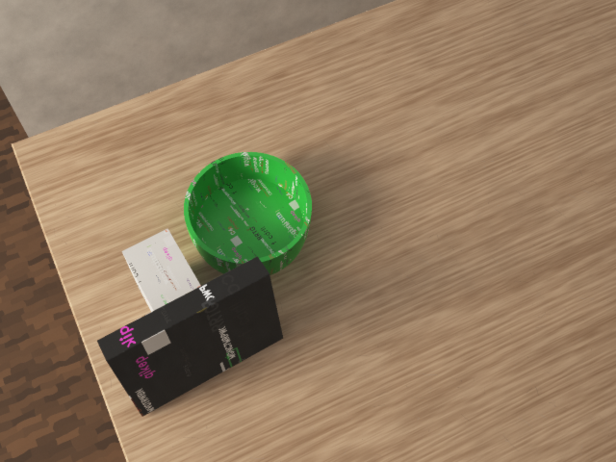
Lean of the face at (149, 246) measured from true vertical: 90°
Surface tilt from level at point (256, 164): 87°
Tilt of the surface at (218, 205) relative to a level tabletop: 0°
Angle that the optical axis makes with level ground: 62°
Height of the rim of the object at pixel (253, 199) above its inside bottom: 42 mm
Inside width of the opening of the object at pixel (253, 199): 122 mm
